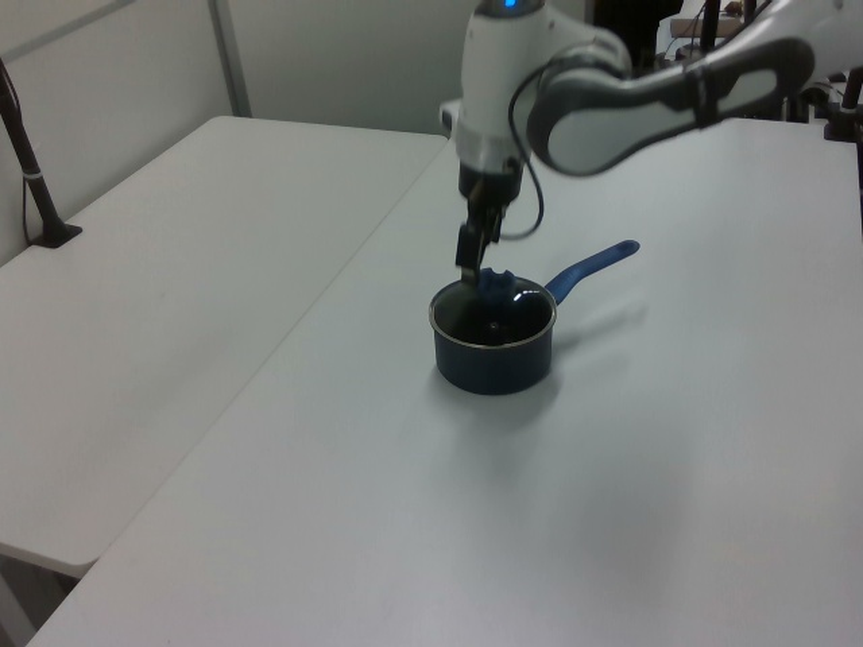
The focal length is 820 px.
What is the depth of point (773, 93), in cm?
74.2
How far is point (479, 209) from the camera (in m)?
0.96
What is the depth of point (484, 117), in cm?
86.8
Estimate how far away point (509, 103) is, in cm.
85.1
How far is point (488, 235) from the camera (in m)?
0.98
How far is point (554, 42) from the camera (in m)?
0.82
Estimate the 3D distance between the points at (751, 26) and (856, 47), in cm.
9.6
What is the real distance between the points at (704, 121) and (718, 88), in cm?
3.4
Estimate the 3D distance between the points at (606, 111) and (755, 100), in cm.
13.5
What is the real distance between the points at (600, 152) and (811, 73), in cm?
19.4
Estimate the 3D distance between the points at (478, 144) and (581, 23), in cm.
16.1
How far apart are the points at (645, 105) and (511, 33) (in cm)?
15.2
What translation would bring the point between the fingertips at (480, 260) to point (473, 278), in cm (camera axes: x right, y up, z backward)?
-1.1, -2.5, 4.5
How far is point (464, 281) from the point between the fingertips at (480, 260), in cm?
5.8
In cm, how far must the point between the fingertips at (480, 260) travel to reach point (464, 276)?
6.0
